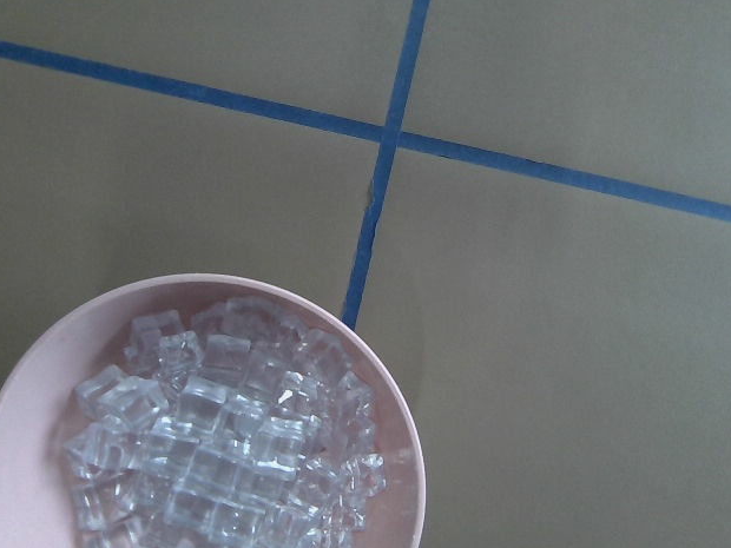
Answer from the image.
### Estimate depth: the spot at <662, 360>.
13.7 inches

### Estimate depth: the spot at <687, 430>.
13.8 inches

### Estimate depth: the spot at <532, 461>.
13.7 inches

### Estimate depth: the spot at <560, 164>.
13.4 inches

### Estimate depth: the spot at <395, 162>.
13.4 inches

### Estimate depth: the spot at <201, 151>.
13.2 inches

